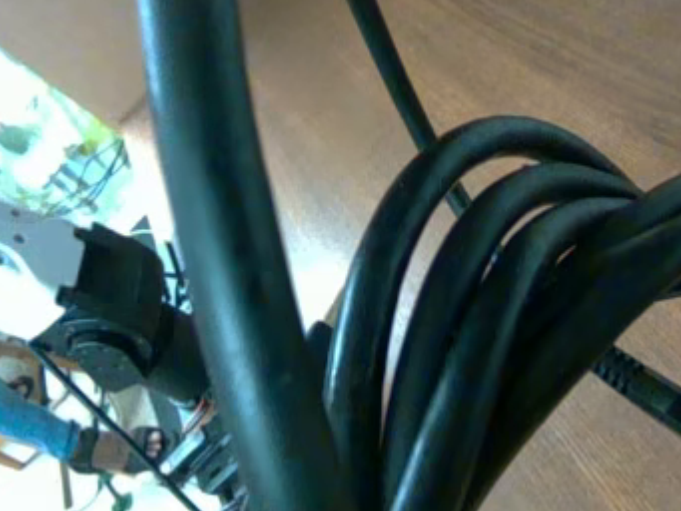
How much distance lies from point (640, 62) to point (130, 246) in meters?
0.370

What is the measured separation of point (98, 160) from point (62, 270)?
7.526ft

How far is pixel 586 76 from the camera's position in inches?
18.34

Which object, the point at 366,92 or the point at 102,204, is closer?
the point at 366,92

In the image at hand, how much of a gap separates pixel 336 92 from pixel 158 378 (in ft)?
1.110

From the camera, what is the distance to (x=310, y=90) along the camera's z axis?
68.6 centimetres

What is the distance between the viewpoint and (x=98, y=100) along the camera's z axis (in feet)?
3.043

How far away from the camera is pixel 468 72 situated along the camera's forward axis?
21.47 inches

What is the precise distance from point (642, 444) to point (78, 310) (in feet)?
1.070

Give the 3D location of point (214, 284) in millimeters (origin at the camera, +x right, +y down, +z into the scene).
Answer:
(-10, 2, 51)

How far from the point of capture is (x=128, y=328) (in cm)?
41.3

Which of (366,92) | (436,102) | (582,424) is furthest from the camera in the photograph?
(366,92)

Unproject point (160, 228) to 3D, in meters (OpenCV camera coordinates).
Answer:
(-0.195, -0.029, 0.728)

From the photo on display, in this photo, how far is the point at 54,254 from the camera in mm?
400

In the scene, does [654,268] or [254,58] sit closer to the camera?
[654,268]

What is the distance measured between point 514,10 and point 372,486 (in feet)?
1.814

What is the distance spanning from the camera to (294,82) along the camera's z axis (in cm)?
71.0

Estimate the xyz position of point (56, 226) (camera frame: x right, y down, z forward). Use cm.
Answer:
(-17.2, -1.7, 40.9)

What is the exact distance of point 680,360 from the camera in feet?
1.079

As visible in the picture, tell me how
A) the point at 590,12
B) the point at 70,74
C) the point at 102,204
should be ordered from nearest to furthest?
the point at 590,12, the point at 70,74, the point at 102,204

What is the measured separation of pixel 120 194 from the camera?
2.617m

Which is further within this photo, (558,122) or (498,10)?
(498,10)

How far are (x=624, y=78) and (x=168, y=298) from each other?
13.81 inches
